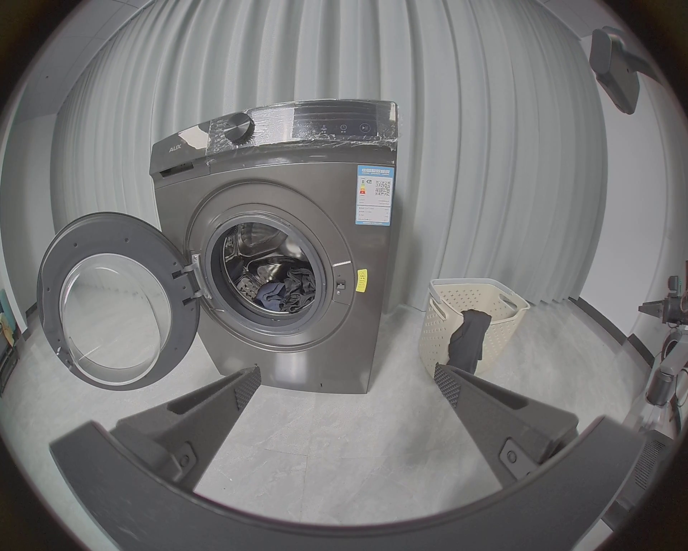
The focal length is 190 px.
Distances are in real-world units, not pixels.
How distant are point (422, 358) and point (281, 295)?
2.107ft

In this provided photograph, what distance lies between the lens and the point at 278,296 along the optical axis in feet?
2.072

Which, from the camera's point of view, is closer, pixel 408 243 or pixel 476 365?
pixel 476 365

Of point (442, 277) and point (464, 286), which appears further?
point (442, 277)

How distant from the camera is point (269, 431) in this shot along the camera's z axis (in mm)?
467

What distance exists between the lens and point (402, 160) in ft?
2.375

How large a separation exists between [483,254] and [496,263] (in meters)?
0.170

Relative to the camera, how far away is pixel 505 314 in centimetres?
64.0

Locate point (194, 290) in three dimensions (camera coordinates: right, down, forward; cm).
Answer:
(-39.2, 4.1, 40.7)

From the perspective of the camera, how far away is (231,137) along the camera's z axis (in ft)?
0.864

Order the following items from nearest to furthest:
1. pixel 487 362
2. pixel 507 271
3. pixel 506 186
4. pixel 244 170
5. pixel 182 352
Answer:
pixel 244 170, pixel 182 352, pixel 487 362, pixel 506 186, pixel 507 271

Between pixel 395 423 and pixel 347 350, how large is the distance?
12.97 inches

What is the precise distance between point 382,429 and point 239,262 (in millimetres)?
785

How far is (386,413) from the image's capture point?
21.35 inches

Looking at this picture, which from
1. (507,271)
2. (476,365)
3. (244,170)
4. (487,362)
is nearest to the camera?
(244,170)

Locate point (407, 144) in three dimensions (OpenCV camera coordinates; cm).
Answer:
(27.5, -56.4, 68.2)

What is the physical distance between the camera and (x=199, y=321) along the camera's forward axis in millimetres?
489

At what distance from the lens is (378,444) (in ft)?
1.453

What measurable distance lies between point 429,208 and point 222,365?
1151mm

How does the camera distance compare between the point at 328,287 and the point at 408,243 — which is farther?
the point at 408,243

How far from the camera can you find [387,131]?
10.50 inches

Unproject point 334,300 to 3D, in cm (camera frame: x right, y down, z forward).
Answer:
(-2.2, 5.8, 43.2)

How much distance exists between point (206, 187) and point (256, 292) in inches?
18.47
